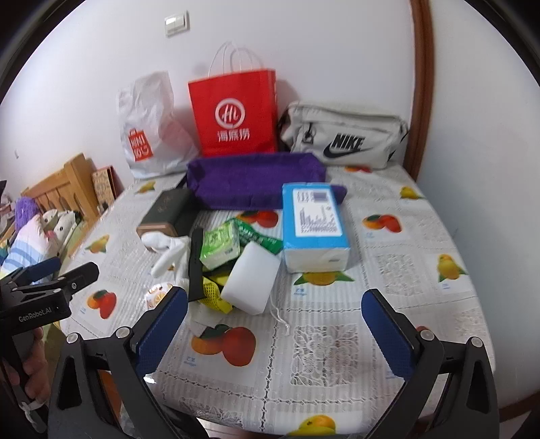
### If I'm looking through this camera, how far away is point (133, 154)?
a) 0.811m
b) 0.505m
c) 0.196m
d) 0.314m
b)

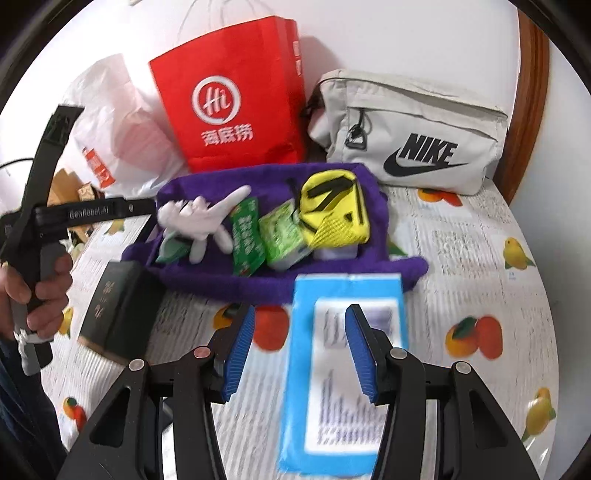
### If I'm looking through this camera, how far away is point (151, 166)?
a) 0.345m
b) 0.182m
a)

